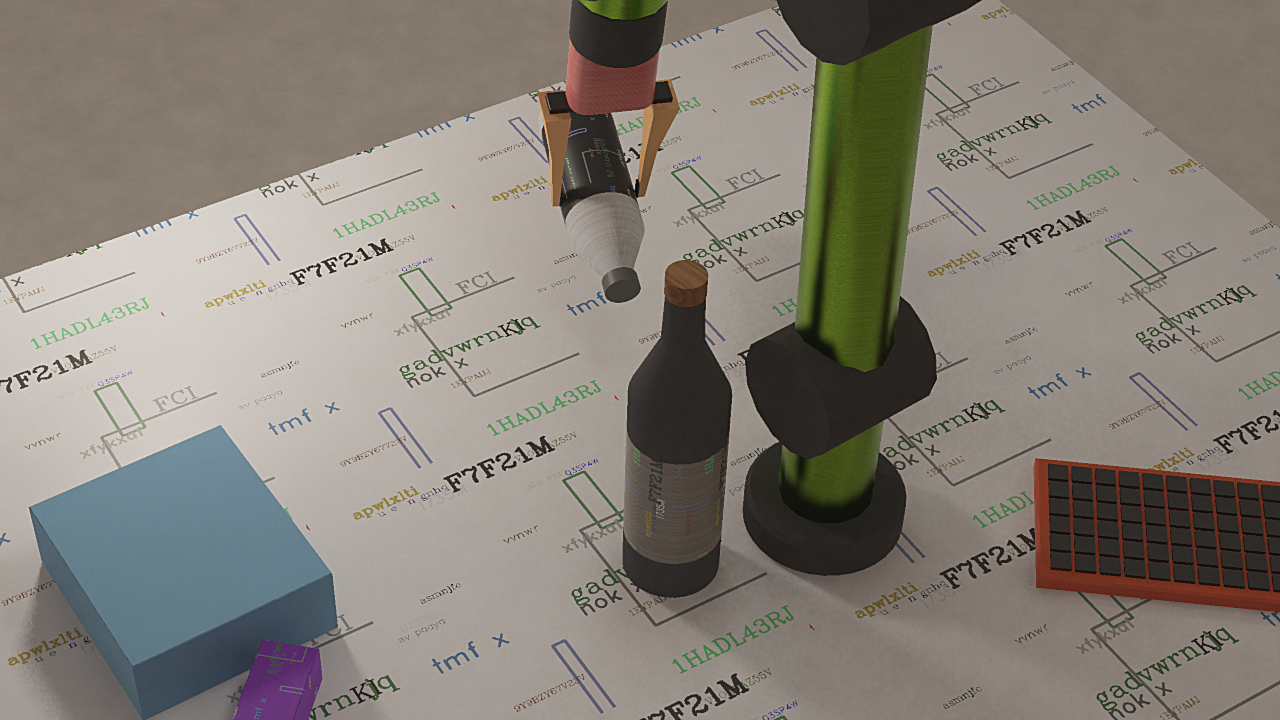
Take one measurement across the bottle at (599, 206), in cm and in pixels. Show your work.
True size ≈ 6.1 cm
Edges: (563, 216), (635, 197)
Size in the image = √((635 - 563)² + (216 - 197)²) = 74 px
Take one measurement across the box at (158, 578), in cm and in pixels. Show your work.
True size ≈ 17.1 cm
Edges: (78, 617), (288, 516)
Size in the image = √((288 - 78)² + (617 - 516)²) = 233 px
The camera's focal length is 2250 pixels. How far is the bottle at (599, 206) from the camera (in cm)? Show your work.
Depth = focal length × true size / size in the image = 2250 × 6.1 / 74 = 185.5 cm
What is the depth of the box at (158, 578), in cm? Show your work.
Depth = focal length × true size / size in the image = 2250 × 17.1 / 233 = 165.1 cm
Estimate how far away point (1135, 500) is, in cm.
179.9
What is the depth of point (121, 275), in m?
1.982
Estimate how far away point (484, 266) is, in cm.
200.3
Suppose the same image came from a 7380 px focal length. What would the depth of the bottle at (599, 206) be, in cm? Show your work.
Depth = focal length × true size / size in the image = 7380 × 6.1 / 74 = 608.4 cm
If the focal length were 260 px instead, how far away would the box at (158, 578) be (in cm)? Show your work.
Depth = focal length × true size / size in the image = 260 × 17.1 / 233 = 19.1 cm
